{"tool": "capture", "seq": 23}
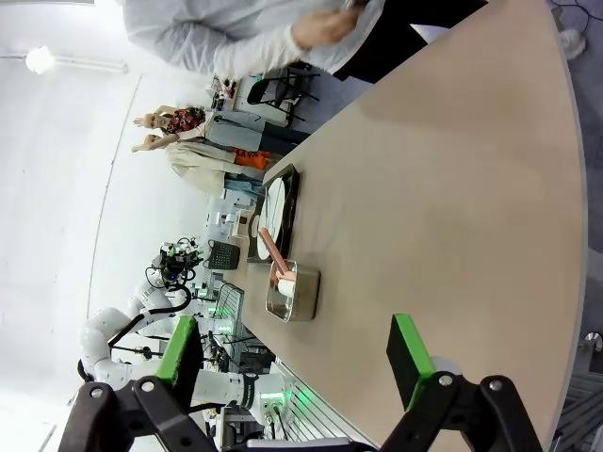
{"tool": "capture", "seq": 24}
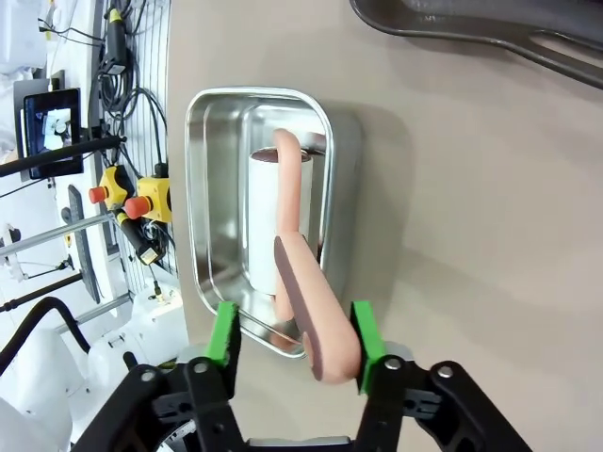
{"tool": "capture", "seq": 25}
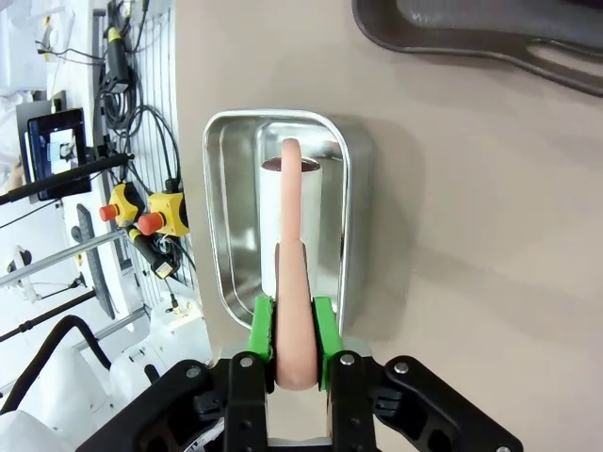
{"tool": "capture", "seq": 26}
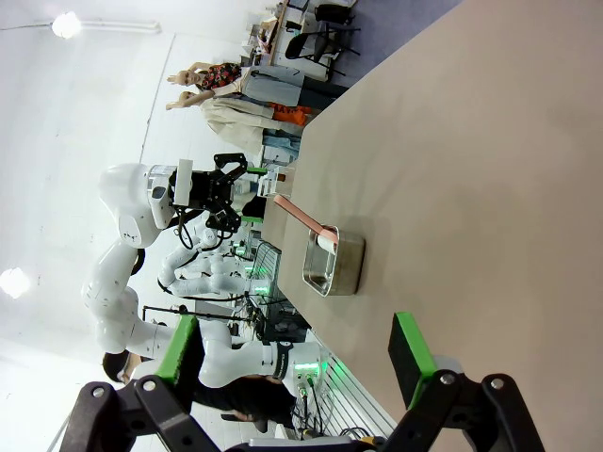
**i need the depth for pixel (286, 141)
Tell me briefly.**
Looks like 324.0cm.

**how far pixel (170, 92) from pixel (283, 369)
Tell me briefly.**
Somewhere around 422.6cm.

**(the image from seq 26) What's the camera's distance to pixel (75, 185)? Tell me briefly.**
378.7cm from the camera.

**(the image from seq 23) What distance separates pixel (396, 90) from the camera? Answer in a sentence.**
I'd estimate 53.2cm.

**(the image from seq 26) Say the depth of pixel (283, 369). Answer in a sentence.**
Its depth is about 103.2cm.

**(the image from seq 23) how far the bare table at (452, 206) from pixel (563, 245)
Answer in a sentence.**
It's about 15.8cm.

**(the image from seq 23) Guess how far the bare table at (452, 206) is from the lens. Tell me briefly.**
Roughly 37.7cm.

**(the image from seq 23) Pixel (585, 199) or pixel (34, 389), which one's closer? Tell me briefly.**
Closer: pixel (585, 199)

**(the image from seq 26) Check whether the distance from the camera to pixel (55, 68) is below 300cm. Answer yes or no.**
No.

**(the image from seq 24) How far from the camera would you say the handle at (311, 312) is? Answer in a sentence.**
Its depth is about 13.2cm.

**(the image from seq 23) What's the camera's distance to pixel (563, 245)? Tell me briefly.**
23.2cm from the camera.

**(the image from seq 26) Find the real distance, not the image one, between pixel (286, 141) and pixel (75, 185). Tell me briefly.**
Just about 289.6cm.

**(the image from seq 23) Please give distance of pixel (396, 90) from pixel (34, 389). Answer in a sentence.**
It comes to 522.4cm.

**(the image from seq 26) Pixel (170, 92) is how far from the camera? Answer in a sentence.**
I'd estimate 411.0cm.

